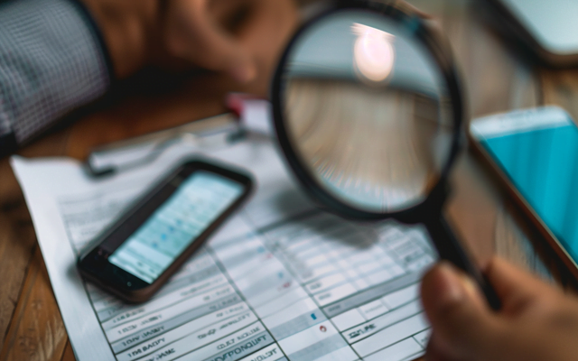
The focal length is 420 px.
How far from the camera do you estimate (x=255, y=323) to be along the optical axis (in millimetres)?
320

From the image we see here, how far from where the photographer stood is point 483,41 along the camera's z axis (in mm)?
722

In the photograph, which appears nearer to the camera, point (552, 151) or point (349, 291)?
point (349, 291)

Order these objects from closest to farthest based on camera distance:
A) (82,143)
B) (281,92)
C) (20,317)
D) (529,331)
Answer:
(529,331), (20,317), (281,92), (82,143)

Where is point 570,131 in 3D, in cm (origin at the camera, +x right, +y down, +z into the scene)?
(31, -5, 46)

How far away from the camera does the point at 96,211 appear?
1.35 feet

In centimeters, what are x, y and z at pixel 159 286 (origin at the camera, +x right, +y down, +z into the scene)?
(-10, 9, 33)

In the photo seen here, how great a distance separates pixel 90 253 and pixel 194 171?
5.4 inches

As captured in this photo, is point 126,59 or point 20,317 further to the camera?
point 126,59

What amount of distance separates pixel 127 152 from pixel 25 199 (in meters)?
0.12

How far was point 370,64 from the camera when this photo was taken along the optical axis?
0.54 metres

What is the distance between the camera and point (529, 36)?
66cm

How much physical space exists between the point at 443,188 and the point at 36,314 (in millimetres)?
340

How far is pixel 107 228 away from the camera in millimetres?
371

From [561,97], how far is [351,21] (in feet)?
1.20

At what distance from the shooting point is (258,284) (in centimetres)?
35

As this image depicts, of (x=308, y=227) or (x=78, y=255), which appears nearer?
(x=78, y=255)

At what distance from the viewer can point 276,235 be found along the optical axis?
1.32ft

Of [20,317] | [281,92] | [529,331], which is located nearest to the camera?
[529,331]

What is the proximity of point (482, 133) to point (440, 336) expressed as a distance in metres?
0.29

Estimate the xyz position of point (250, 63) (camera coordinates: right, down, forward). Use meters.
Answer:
(-0.06, -0.17, 0.60)

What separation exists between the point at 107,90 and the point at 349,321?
0.44m

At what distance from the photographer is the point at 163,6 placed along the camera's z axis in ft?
1.86
